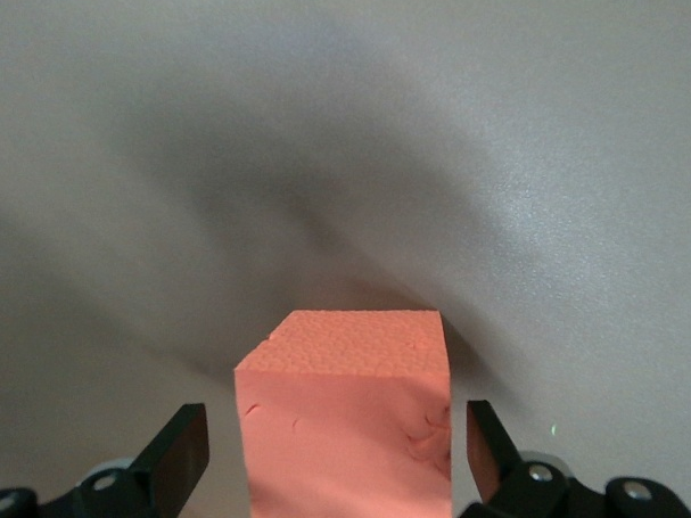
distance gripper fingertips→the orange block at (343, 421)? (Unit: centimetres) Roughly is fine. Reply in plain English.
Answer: Close to 5 cm.
